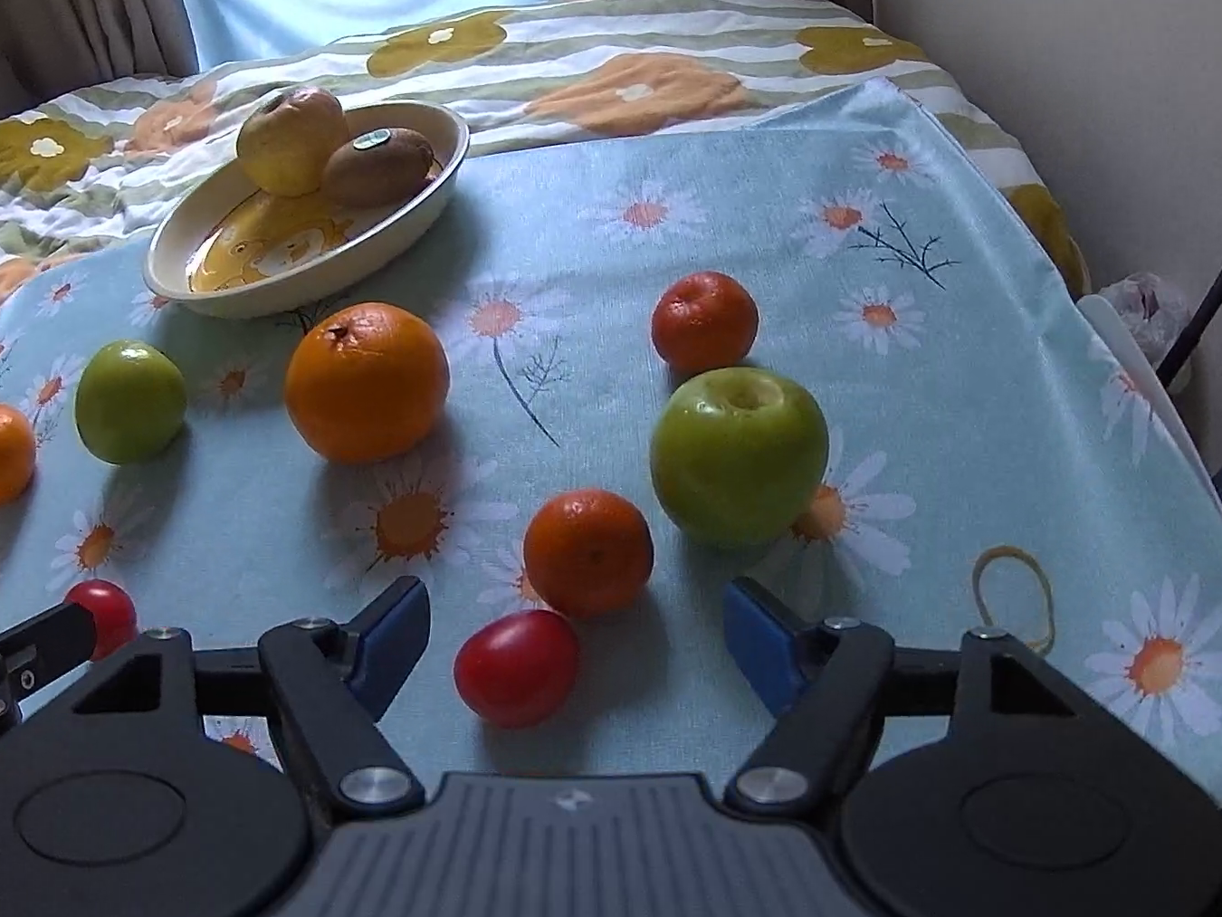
- If this photo were mirrored top-to-bottom, would the tangerine at x=368, y=381 appear on the right or left of the bigger green apple at x=740, y=439?
= left
- Scanning the photo from top to bottom, which of the bigger green apple at x=740, y=439 or the brown kiwi at x=378, y=169 would you reach last?
= the bigger green apple
- Suppose a haze effect is added that grows stronger toward the top of the picture; which of the tangerine at x=368, y=381 or the brown kiwi at x=378, y=169 looks hazier?
= the brown kiwi
- To close the gap between the tangerine at x=368, y=381 and the bigger green apple at x=740, y=439 by moving only the tangerine at x=368, y=381, which way should the arm slide it in the image, left or right?
= right
